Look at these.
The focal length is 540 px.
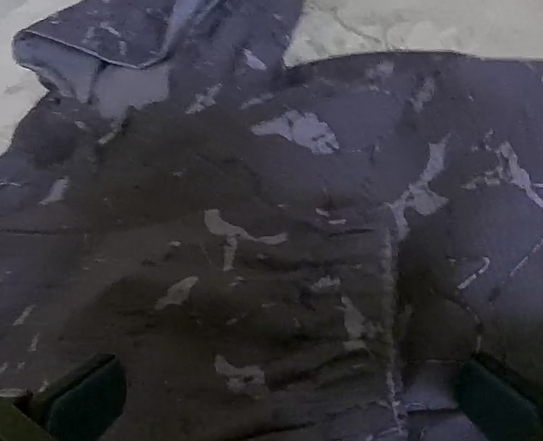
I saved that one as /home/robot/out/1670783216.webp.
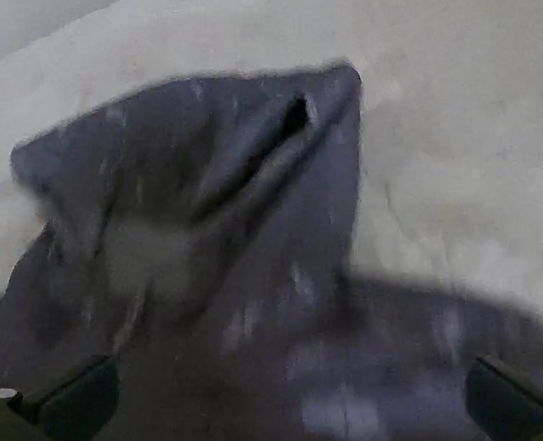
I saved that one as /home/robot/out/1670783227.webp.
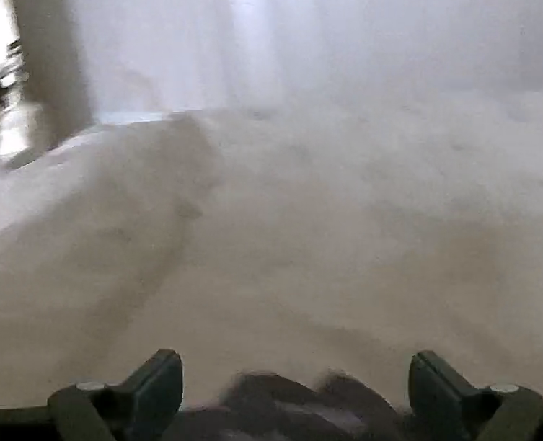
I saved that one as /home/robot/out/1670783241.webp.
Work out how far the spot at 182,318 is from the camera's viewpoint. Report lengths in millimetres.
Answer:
370
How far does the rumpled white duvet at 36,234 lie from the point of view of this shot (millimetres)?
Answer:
399
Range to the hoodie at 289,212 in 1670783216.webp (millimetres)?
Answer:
182
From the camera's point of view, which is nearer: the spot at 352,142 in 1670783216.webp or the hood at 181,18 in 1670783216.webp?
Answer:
spot at 352,142 in 1670783216.webp
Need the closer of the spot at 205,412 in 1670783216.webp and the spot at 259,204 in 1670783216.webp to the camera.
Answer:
spot at 205,412 in 1670783216.webp
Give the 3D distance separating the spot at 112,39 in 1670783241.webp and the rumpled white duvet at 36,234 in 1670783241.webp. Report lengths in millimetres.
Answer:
1495
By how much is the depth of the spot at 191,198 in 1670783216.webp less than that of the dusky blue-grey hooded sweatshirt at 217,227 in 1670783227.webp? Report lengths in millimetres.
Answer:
58
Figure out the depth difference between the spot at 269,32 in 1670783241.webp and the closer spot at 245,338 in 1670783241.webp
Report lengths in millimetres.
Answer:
1150
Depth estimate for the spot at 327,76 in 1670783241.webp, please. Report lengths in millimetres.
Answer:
1538
